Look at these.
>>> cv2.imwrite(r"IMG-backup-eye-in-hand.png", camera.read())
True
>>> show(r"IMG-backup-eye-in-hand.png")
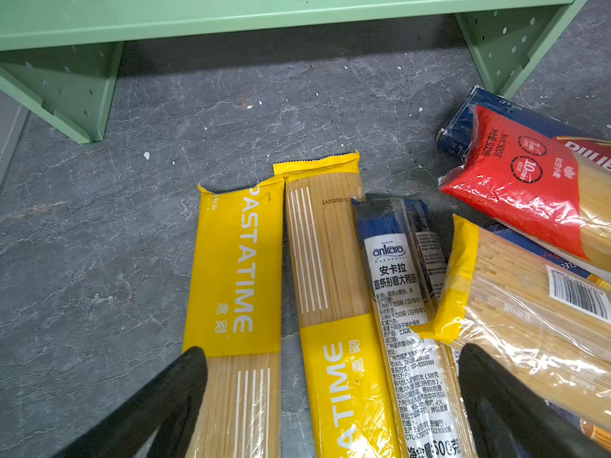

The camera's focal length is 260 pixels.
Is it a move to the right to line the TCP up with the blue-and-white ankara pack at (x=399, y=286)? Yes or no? Yes
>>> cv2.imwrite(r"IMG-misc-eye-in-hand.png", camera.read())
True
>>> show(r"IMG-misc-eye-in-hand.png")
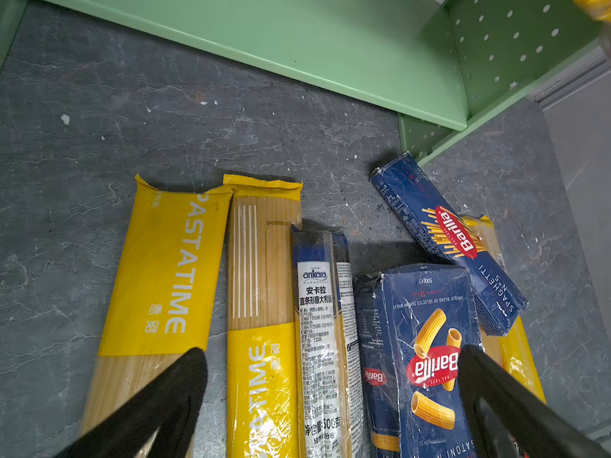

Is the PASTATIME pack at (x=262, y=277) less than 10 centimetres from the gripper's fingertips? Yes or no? No
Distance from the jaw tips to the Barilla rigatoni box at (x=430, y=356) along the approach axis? Approximately 12.7 centimetres
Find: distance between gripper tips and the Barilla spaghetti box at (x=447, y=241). Approximately 30.6 centimetres
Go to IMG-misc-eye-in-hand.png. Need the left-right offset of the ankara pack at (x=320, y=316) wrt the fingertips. Left 1.3 centimetres
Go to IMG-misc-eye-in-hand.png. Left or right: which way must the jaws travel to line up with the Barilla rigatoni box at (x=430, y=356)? Right
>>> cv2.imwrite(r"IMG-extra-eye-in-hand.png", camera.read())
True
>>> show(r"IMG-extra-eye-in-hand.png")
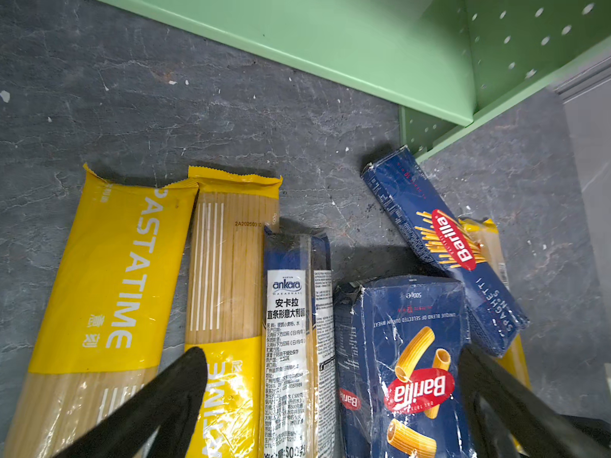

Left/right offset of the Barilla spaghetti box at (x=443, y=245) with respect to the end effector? Right 13.8 centimetres
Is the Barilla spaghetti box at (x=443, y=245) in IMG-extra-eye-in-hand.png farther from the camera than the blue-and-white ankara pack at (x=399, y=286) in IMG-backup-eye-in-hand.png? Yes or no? Yes
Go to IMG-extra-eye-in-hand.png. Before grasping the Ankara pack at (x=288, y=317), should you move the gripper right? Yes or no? No
